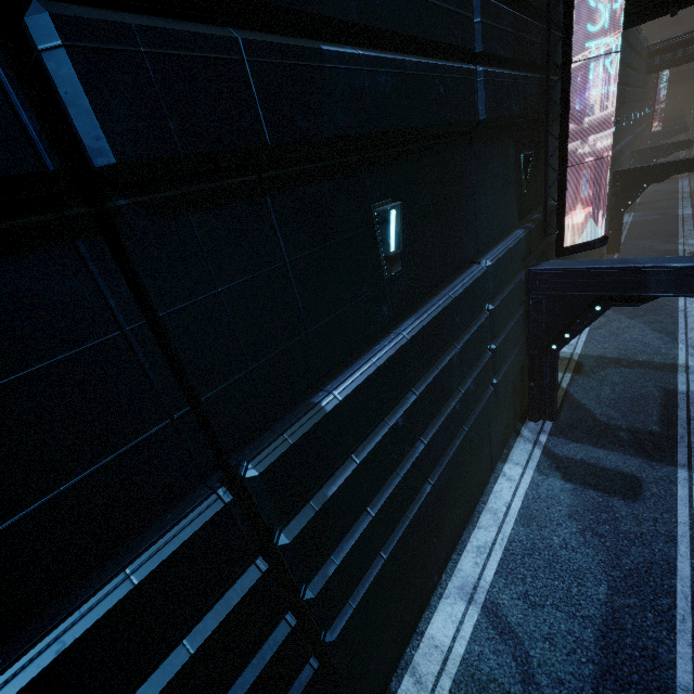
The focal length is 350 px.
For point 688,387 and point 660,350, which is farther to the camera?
point 660,350

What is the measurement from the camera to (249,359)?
312cm

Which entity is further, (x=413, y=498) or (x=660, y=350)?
(x=660, y=350)

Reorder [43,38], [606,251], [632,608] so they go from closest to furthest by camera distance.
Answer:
[43,38] < [632,608] < [606,251]

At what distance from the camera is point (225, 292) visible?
2.86 m

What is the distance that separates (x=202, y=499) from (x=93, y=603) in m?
0.85

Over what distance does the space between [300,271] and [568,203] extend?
472 inches

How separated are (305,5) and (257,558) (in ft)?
16.0

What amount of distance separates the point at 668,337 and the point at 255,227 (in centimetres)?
1647

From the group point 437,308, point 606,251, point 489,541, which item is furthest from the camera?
point 606,251

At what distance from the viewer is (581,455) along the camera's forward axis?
9.38 m

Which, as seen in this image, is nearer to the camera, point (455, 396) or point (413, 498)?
point (413, 498)

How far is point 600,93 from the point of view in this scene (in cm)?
1402

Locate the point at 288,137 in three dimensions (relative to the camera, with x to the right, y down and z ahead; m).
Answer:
(-0.49, -1.76, 2.91)

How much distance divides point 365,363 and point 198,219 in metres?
2.41

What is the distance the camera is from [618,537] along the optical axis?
24.2 ft

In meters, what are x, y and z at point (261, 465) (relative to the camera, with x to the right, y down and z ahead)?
(-0.77, 1.07, 3.13)

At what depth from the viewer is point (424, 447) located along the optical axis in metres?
5.56

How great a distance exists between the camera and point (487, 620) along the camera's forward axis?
21.7 ft

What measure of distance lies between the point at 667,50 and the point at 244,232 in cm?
4294

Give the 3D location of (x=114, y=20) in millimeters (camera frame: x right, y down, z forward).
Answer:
(-1302, -1830, 1942)

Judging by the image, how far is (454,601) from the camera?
7016 mm

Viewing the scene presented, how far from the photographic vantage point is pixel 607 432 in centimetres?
988
